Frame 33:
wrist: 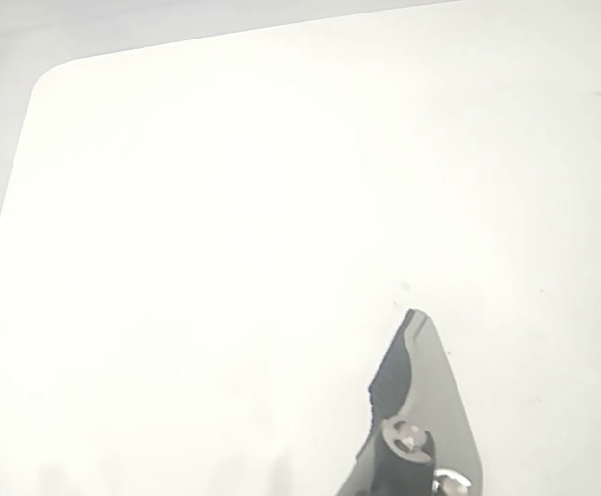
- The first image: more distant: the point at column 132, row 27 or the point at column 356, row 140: The point at column 132, row 27.
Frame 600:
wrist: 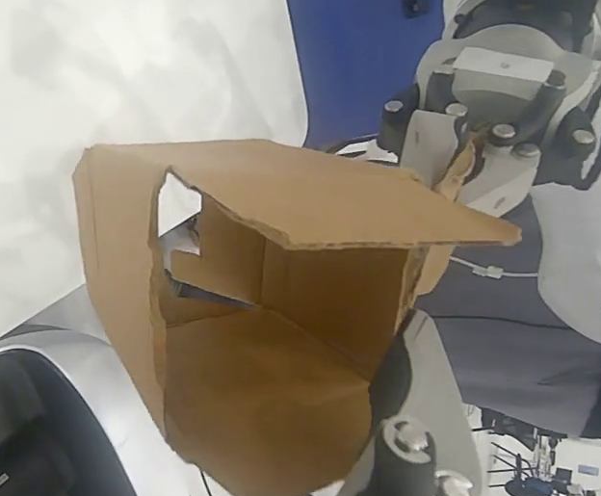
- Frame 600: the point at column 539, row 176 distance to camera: 0.240m.
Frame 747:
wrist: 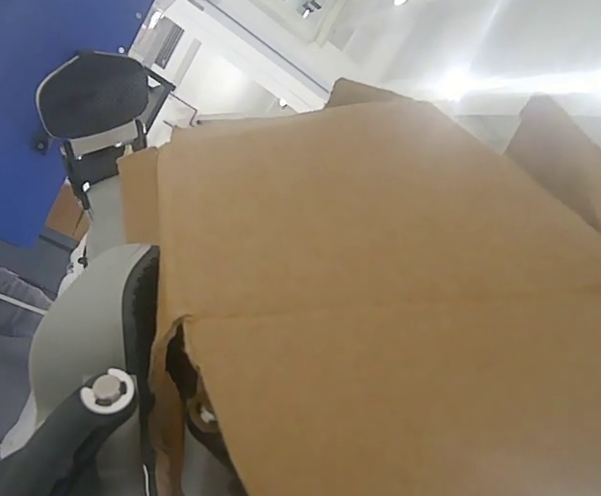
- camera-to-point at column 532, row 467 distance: 0.073m.
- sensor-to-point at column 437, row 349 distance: 0.085m.
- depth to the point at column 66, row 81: 0.215m.
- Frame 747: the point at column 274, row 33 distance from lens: 6.231m.
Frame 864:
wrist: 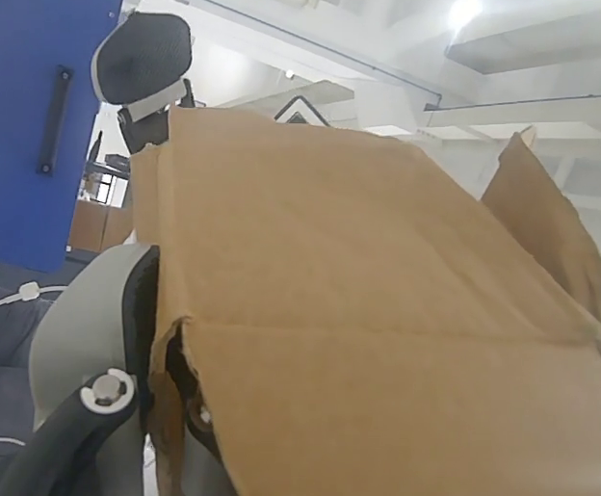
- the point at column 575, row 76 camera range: 5.548m.
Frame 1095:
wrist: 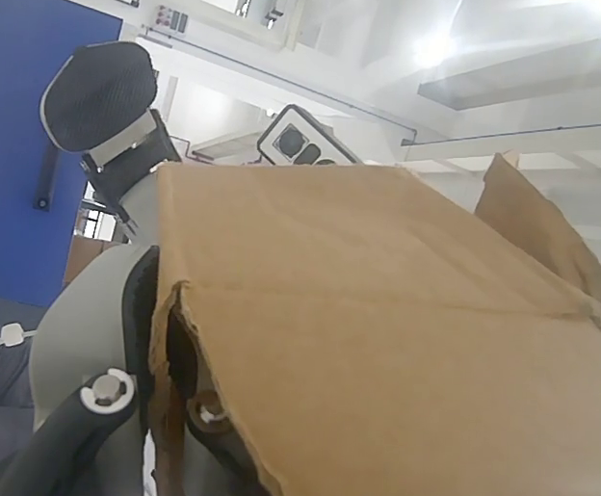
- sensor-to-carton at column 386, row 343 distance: 0.101m.
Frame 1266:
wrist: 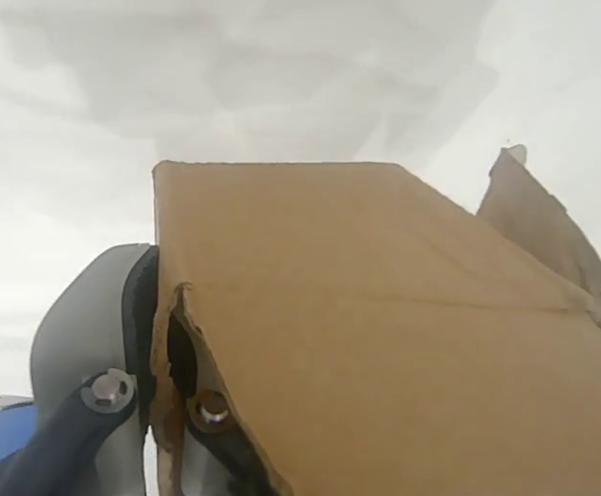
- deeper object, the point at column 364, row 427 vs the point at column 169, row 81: The point at column 169, row 81.
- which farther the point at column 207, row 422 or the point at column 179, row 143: The point at column 179, row 143.
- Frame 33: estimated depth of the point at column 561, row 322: 0.324m.
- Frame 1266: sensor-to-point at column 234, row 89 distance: 0.160m.
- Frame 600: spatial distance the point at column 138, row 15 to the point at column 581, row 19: 0.301m.
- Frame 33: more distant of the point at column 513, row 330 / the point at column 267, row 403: The point at column 513, row 330.
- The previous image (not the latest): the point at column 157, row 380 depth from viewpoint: 0.094m.
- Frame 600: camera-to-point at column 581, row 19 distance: 0.266m.
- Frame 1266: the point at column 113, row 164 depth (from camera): 0.176m.
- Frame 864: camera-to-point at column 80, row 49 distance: 0.558m.
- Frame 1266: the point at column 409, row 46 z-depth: 0.167m.
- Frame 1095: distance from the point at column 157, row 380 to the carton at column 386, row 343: 0.048m.
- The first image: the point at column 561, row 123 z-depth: 0.448m.
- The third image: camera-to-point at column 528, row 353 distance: 0.089m.
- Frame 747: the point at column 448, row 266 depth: 0.102m.
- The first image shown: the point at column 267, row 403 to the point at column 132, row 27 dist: 2.110m.
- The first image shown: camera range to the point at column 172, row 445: 0.249m.
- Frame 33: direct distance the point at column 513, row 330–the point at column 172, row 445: 0.217m.
